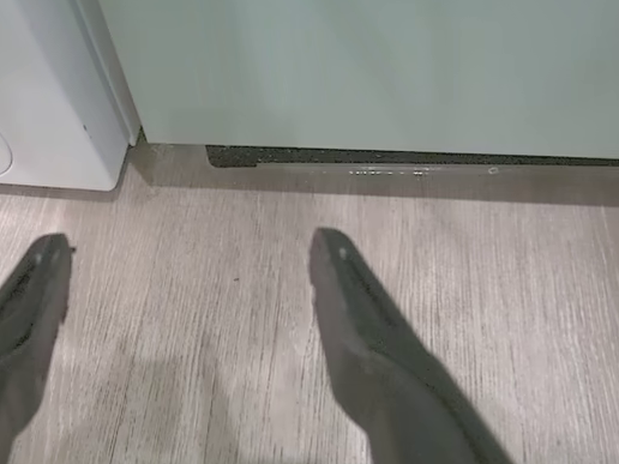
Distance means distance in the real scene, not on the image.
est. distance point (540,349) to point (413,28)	221 millimetres.
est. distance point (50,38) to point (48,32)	4 millimetres.
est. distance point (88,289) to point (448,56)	267 millimetres.
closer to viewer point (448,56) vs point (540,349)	Point (448,56).
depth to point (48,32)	252 millimetres.
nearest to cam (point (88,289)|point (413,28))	Point (413,28).
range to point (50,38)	256 millimetres.
